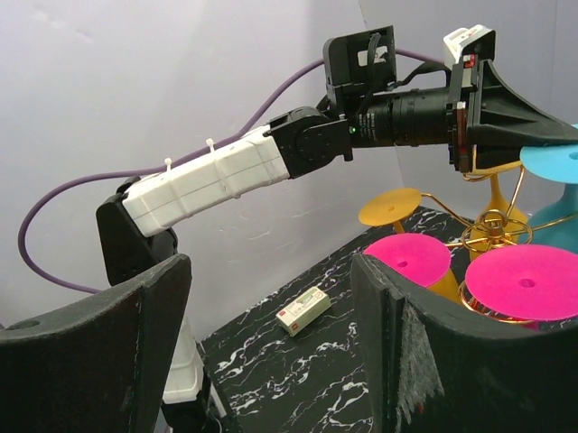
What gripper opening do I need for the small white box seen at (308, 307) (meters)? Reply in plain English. roughly 0.059 metres
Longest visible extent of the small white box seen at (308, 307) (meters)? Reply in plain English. About 0.116 metres, I think.
